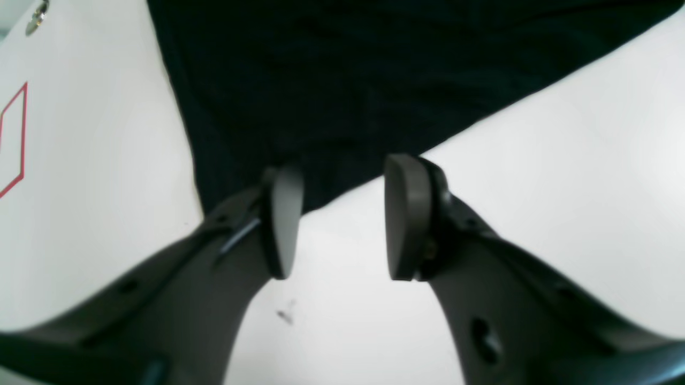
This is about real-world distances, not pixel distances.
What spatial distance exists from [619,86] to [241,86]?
0.912 ft

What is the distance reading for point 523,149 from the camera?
179 mm

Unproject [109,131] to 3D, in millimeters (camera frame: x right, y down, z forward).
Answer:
(-269, -73, 324)

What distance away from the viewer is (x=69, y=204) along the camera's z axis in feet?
1.053

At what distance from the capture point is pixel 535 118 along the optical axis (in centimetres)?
18.0

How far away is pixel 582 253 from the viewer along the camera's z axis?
157 mm

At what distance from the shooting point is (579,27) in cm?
18.3

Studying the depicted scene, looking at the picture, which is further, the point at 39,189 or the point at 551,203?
the point at 39,189

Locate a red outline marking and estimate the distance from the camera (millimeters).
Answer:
(13,139), 411 millimeters

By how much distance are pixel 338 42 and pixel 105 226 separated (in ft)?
0.948

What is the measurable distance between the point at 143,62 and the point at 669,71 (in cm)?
46.0

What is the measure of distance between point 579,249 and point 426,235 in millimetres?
129

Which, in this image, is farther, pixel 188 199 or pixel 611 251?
pixel 188 199

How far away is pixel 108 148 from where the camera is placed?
31.8 cm

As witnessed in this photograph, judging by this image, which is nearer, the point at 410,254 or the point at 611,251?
the point at 410,254

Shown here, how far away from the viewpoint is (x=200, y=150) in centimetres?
26.4

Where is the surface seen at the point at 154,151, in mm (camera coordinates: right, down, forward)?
(-193, -45, 289)

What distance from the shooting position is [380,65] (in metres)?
0.224
